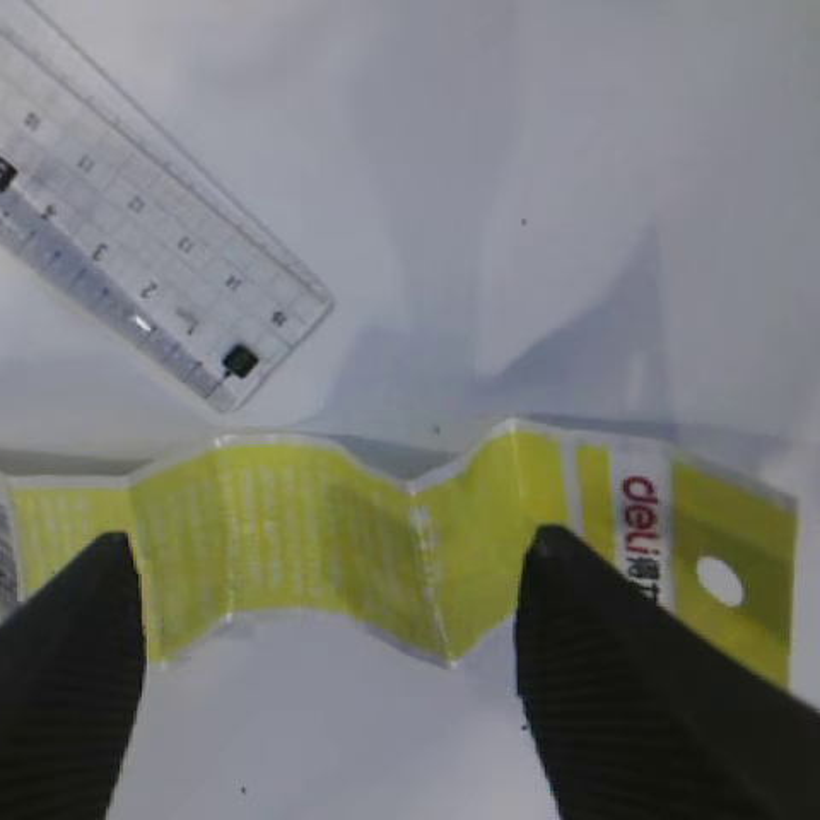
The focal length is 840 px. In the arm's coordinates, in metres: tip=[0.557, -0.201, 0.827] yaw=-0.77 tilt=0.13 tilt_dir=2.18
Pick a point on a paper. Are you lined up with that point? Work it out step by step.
Paper: pixel (296, 521)
Spot straight below the gripper: (340, 464)
Error right in the picture ≈ -0.009 m
Error up in the picture ≈ -0.014 m
Picture right, in the arm's axes = (cos(yaw), sin(yaw)) = (cos(-0.77), sin(-0.77)) = (0.718, -0.696)
Picture up, in the arm's axes = (-sin(yaw), cos(yaw)) = (0.696, 0.718)
Move = error right · picture right + error up · picture up = -0.009 · (0.718, -0.696) + (-0.014) · (0.696, 0.718) = (-0.016, -0.004) m
Target = tip + move = (0.557, -0.201) + (-0.016, -0.004) = (0.541, -0.205) m
Distance to move = √((-0.016)² + (-0.004)²) = 0.016 m
Lined up (within 0.02 m)? 0.016 < 0.02, so yes
